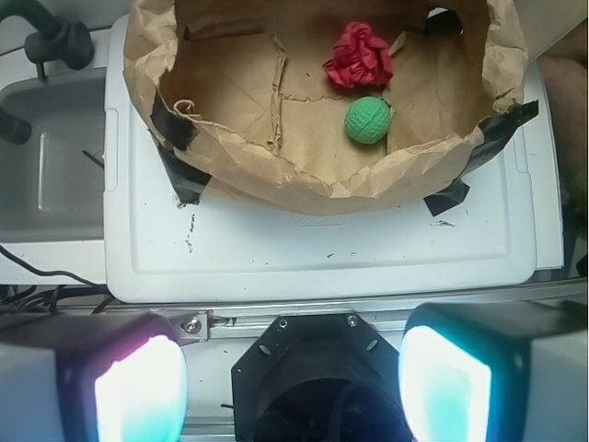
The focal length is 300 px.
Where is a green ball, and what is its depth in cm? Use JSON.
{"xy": [369, 120], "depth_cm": 25.5}
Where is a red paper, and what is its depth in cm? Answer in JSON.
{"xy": [359, 57], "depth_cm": 25.4}
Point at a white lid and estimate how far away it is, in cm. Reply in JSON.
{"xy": [313, 249], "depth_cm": 28.2}
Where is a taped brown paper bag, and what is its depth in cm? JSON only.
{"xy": [267, 157], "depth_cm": 15.9}
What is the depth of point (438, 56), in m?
0.273
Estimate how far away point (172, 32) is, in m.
0.183
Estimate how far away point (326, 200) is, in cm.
17.2
